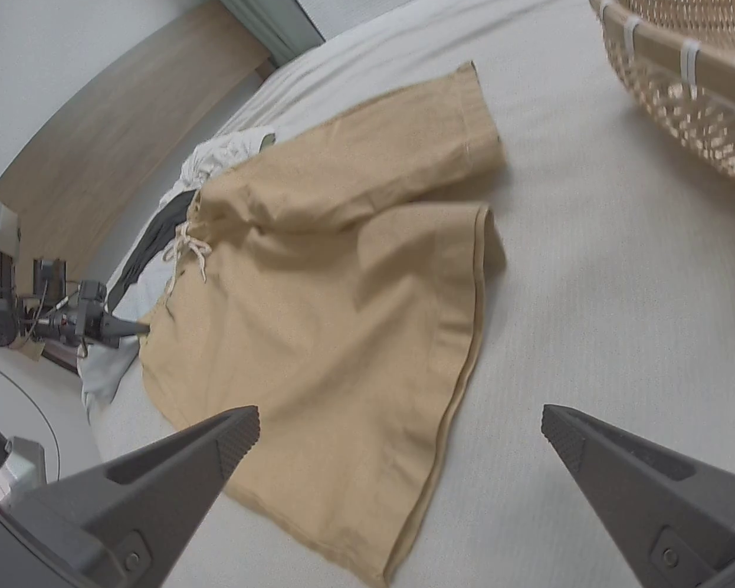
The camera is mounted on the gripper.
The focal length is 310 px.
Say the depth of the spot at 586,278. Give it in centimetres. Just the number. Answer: 12.3
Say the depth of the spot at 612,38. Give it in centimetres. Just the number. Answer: 9.2
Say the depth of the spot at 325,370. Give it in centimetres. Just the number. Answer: 18.3
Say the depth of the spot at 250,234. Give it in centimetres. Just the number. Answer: 30.6
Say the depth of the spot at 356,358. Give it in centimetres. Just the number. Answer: 17.5
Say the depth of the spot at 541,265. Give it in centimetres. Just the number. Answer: 14.0
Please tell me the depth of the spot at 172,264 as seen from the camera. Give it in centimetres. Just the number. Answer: 46.3
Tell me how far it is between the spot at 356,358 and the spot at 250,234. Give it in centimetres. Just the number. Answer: 20.0
